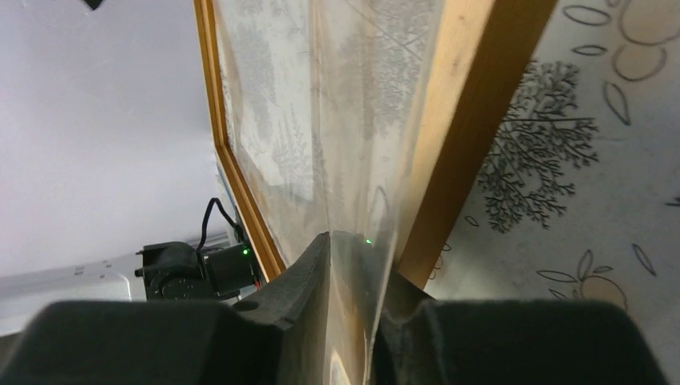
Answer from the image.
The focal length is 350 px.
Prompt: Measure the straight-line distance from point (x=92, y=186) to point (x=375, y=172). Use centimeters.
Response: 68.8 centimetres.

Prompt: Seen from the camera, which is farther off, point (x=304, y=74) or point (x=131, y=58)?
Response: Point (x=131, y=58).

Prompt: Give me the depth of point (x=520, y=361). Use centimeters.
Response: 3.1 centimetres.

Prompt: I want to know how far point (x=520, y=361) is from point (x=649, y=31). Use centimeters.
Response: 6.9 centimetres.

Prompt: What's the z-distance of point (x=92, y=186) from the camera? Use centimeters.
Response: 64.6 centimetres.

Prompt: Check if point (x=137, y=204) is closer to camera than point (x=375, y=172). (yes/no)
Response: No.

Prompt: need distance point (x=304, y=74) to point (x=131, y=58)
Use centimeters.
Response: 48.8 centimetres.

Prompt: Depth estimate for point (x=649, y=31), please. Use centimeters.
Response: 6.3 centimetres.

